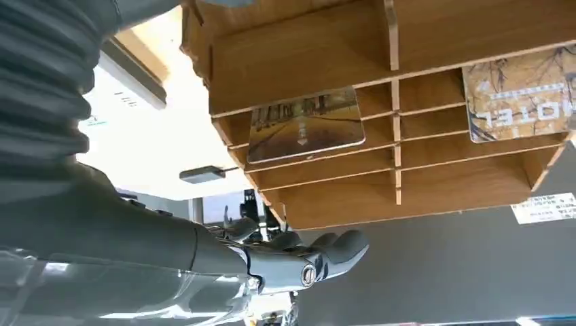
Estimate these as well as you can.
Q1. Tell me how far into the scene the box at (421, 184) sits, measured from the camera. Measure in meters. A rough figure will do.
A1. 0.24 m, roughly.

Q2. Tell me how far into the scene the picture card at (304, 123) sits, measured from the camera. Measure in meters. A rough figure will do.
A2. 0.14 m, roughly.

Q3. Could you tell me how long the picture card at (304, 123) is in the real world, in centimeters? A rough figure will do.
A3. 5 cm or so.

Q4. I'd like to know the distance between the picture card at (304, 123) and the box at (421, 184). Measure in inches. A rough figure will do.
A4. My estimate is 6 in.

